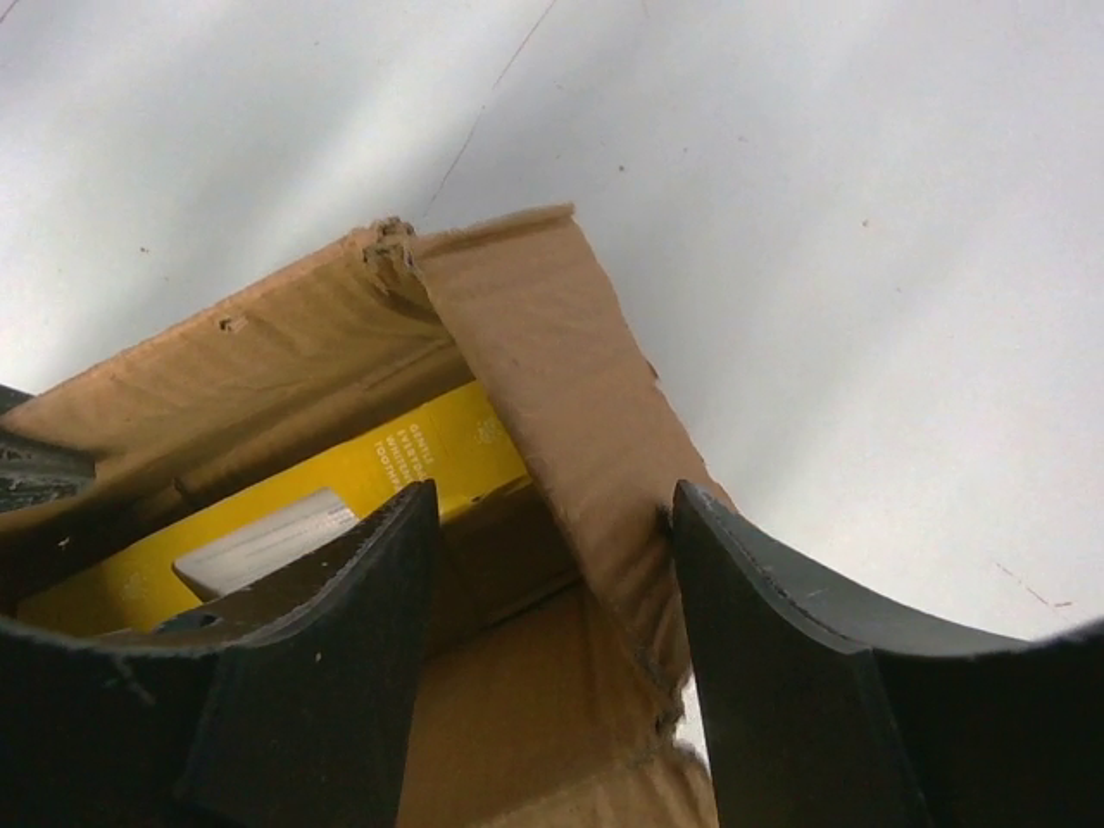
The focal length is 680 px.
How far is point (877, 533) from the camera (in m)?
0.261
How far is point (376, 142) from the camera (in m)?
0.290
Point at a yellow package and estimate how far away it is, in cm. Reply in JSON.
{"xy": [451, 440], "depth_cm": 22.9}
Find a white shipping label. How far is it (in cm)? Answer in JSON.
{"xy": [254, 551], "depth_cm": 22.8}
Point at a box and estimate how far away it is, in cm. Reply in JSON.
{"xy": [545, 715], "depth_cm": 16.5}
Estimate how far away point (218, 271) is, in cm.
29.0
